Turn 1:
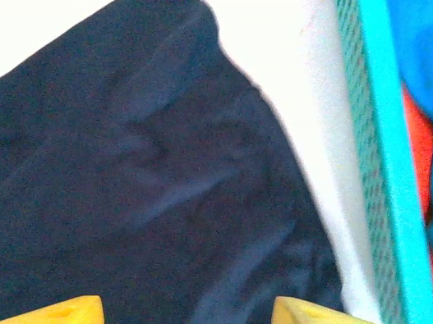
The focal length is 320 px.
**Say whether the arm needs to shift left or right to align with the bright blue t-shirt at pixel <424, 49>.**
right

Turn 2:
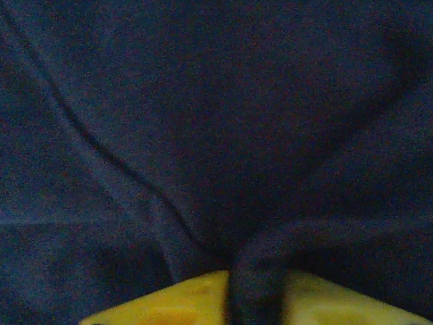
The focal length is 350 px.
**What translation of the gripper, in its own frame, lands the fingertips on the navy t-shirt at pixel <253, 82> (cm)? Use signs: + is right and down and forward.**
[-0.1, -5.4, 0.6]

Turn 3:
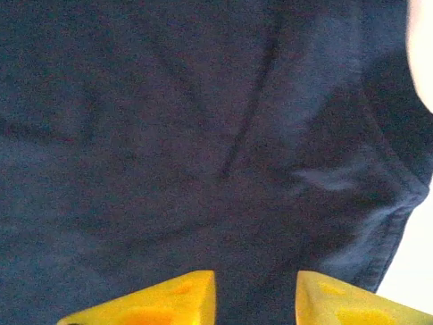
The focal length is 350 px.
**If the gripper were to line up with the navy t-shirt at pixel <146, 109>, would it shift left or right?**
left

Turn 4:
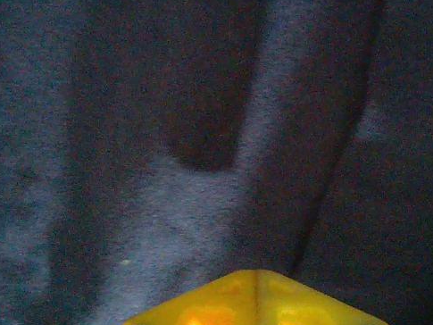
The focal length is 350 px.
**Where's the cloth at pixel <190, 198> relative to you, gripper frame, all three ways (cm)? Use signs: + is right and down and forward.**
[-1.9, -1.6, 1.9]

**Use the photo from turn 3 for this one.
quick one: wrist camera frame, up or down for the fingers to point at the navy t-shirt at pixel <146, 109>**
up

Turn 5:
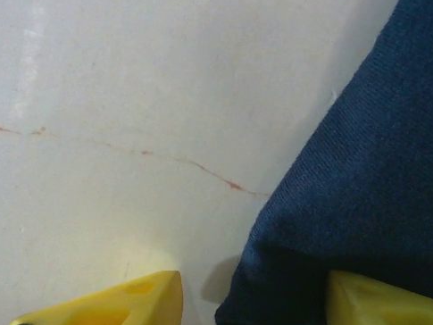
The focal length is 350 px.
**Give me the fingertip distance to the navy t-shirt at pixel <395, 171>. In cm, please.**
4.7

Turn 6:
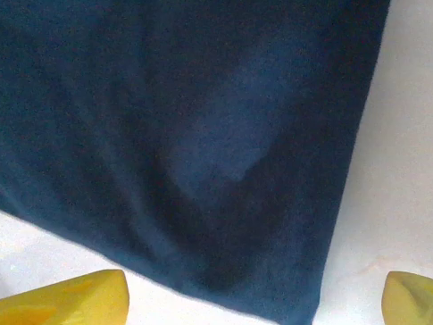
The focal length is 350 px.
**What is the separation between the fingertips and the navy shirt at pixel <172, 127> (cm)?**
13.2

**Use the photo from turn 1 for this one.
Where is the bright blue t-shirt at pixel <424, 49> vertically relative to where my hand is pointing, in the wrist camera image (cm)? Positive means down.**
-6.6

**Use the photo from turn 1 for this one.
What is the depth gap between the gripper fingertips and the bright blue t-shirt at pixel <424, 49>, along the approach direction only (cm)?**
11.6

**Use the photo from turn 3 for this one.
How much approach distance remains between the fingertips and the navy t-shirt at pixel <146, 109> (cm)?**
12.1

